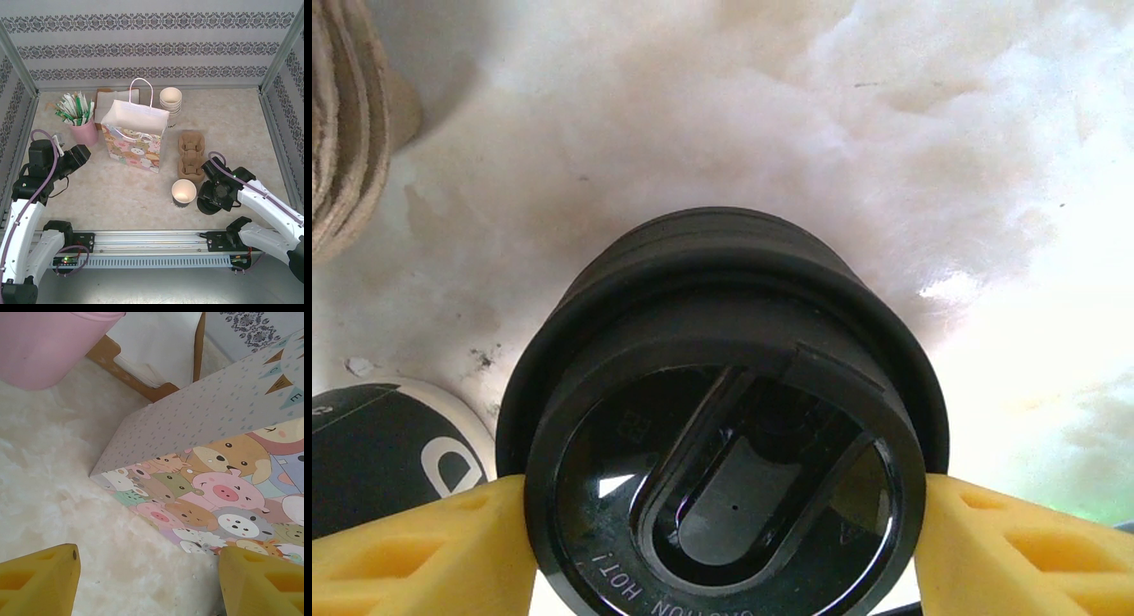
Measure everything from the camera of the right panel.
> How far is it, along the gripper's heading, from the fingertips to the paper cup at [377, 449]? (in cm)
approx. 2.8cm
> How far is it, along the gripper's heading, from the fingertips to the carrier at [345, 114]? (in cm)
approx. 1.8cm
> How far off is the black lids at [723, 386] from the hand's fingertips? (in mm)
approx. 28mm
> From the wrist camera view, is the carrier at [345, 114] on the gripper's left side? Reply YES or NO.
YES
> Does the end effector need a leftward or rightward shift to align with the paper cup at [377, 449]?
left
